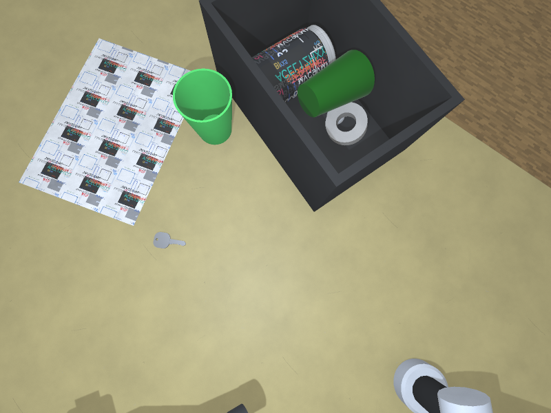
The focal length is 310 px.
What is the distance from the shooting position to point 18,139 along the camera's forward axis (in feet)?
1.747

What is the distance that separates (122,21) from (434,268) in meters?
0.717

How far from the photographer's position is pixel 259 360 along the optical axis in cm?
47.7

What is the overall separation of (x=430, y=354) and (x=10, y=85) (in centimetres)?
84.8

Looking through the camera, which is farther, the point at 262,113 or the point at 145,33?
the point at 145,33

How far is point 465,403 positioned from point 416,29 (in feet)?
5.373

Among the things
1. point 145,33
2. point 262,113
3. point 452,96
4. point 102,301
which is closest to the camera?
point 452,96

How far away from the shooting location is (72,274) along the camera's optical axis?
1.616 ft

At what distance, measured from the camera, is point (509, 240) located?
524 mm

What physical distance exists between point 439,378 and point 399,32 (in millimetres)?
484

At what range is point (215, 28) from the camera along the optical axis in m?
0.407

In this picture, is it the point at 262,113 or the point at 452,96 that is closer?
the point at 452,96

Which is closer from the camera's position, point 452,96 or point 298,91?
point 452,96

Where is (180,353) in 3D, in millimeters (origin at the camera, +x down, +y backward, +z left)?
(227, -475, 146)

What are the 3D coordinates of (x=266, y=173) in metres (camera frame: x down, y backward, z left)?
(-0.058, -0.534, 0.015)

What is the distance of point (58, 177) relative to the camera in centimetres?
52.2

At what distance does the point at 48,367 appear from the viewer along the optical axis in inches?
18.35

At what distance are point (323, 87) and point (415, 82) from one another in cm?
12.4

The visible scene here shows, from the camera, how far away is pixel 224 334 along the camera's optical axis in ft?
1.582

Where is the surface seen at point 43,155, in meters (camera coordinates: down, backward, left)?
(-0.088, -0.528, 0.398)

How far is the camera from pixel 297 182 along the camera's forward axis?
502mm

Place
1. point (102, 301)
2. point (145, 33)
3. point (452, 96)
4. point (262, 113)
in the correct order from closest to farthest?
point (452, 96) → point (262, 113) → point (102, 301) → point (145, 33)

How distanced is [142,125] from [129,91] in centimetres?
7.1
